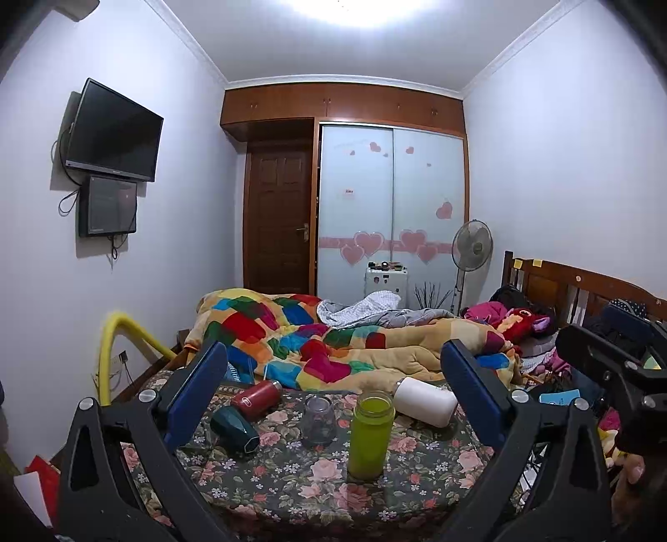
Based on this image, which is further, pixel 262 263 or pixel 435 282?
pixel 262 263

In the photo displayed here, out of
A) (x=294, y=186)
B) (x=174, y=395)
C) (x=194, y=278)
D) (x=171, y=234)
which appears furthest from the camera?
(x=294, y=186)

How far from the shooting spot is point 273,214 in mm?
2970

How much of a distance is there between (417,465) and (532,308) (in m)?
1.267

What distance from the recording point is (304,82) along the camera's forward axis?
2098 mm

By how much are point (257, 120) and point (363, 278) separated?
191.2cm

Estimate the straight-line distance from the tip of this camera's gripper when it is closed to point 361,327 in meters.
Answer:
0.985

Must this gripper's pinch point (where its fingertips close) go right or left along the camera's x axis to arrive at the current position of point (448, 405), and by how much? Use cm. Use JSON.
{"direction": "right", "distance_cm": 22.9}

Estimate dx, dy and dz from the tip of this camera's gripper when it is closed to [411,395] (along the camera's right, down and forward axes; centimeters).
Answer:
(16.3, 23.1, 34.4)

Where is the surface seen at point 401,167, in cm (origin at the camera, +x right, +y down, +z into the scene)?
(64.8, -97.4, 228.2)

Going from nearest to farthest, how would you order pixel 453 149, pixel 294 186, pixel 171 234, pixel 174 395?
1. pixel 174 395
2. pixel 171 234
3. pixel 453 149
4. pixel 294 186

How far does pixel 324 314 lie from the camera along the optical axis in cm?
130.0

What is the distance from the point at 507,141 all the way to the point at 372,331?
1.808 meters

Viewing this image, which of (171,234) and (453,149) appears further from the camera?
(453,149)

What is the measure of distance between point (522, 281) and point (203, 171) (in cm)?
276.0

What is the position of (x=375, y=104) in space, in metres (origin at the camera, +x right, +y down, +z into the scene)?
(0.411, -1.629, 2.152)

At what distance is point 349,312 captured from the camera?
1.329m

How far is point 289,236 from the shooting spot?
3.005m

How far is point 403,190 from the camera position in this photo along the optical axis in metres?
2.319

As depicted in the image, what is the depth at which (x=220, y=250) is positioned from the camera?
2596mm

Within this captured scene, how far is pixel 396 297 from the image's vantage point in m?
1.417

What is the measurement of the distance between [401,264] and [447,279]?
591mm

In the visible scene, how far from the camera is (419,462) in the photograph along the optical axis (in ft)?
1.175

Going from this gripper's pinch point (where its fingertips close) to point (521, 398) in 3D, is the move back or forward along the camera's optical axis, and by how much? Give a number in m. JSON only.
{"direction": "back", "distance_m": 0.065}

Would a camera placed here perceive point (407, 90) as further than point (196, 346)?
Yes

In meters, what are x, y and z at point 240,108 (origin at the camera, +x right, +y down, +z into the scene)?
(-0.973, -1.669, 2.156)

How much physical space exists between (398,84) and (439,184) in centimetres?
114.7
